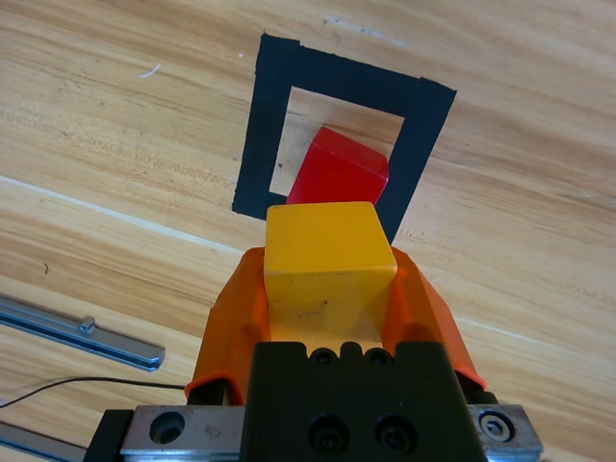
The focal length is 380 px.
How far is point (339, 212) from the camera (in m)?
0.140
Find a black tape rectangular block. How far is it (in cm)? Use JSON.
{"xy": [271, 126], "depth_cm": 21.1}
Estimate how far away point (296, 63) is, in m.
0.194
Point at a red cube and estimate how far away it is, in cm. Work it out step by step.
Pixel: (338, 172)
Edge pixels: (302, 163), (380, 196)
Apparent size = √((380 − 302)² + (196 − 163)²) = 85 px
Actual size ≈ 4.0 cm
Depth = focal length × actual size ÷ apparent size = 380 × 4.0 ÷ 85 = 17.9 cm
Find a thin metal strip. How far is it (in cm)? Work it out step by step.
Pixel: (77, 331)
Edge pixels: (75, 347), (85, 317)
Apparent size = √((85 − 75)² + (347 − 317)²) = 32 px
Actual size ≈ 2.5 cm
Depth = focal length × actual size ÷ apparent size = 380 × 2.5 ÷ 32 = 29.7 cm
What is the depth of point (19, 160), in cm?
24.8
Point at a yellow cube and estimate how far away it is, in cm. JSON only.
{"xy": [330, 255], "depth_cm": 12.2}
